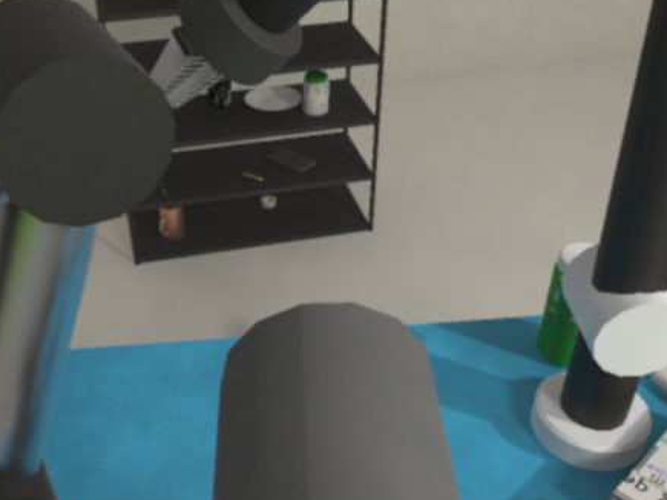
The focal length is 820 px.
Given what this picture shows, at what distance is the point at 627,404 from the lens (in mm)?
810

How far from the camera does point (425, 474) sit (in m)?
0.31

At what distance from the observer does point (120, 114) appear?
44.5 cm

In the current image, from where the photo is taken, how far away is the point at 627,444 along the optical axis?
810mm

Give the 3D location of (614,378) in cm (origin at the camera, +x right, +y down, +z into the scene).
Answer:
(25.9, 11.9, 78.0)

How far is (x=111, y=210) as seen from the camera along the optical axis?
0.47 meters

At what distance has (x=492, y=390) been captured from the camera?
91.2 cm

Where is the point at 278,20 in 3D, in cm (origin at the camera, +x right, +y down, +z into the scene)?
(-3.6, -14.7, 53.1)

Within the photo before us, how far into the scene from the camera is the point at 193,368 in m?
0.92

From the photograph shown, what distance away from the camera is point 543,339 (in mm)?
941

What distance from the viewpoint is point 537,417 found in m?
0.85

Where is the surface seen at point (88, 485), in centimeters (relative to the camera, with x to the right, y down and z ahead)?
(-24.0, 23.0, 78.7)
